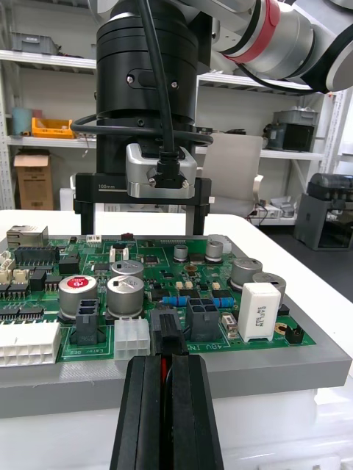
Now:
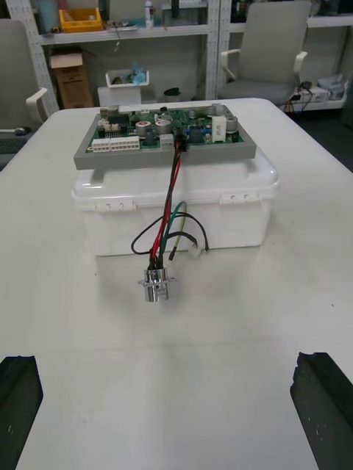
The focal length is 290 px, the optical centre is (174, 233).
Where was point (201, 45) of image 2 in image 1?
hidden
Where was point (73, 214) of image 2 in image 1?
out of view
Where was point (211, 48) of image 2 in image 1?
hidden
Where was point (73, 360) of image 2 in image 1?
out of view
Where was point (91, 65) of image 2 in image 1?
[57, 167]
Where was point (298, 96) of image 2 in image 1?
[255, 212]
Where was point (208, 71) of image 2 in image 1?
hidden
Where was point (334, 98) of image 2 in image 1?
[287, 216]
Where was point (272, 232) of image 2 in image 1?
hidden
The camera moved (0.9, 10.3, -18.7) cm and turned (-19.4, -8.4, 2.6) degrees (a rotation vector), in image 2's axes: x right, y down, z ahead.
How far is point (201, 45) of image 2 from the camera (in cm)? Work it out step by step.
Match in image 1: hidden, so can't triangulate
Depth by eye ≈ 257.4 cm
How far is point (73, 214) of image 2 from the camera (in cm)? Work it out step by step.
Match in image 1: out of view, so can't triangulate
Depth by eye ≈ 50.0 cm
